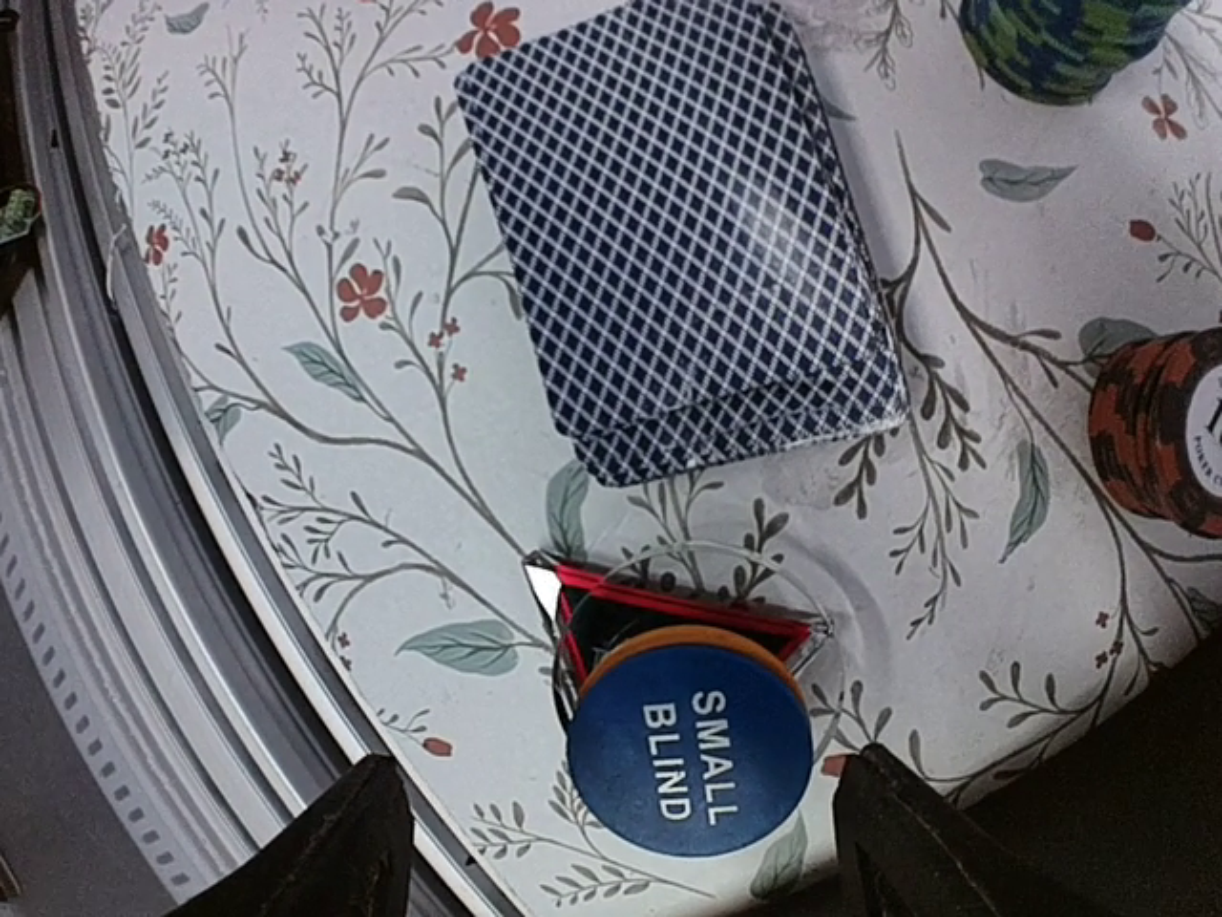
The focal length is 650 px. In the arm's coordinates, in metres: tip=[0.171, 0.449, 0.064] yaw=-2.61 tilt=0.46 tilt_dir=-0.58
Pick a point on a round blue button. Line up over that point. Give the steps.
Round blue button: at (690, 740)
Going straight down, the gripper lands at: (647, 728)
Error right in the picture: about 0.008 m
Error up in the picture: about -0.001 m
Picture right, in the arm's axes = (cos(yaw), sin(yaw)) = (cos(-2.61), sin(-2.61)) = (-0.862, -0.507)
Picture up, in the arm's axes = (-sin(yaw), cos(yaw)) = (0.507, -0.862)
Move = error right * picture right + error up * picture up = 0.008 * (-0.862, -0.507) + (-0.001) * (0.507, -0.862) = (-0.007, -0.003) m
Goal = tip + move = (0.171, 0.449) + (-0.007, -0.003) = (0.164, 0.446) m
Distance to move = sqrt((-0.007)^2 + (-0.003)^2) = 0.008 m
Lined up to begin with (within 0.02 m)? 0.008 < 0.02, so yes
